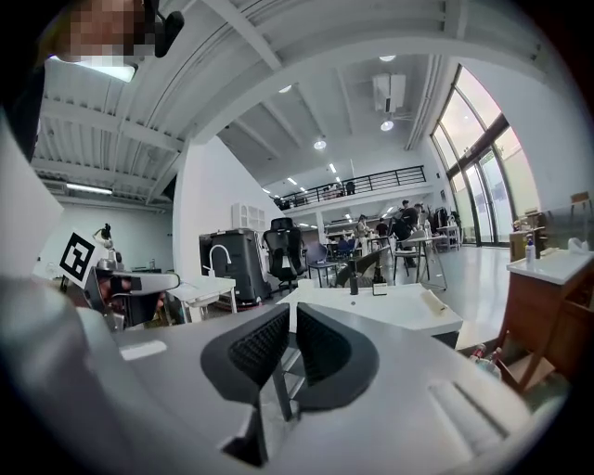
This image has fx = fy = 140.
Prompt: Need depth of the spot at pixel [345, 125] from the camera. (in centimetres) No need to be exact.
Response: Around 523 cm

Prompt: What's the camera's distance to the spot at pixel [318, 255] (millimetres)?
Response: Around 2367 mm

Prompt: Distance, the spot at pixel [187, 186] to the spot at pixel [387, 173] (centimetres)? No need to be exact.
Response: Around 708 cm

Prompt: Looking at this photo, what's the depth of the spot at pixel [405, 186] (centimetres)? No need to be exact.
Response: Around 483 cm

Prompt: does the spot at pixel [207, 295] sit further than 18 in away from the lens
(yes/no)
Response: Yes

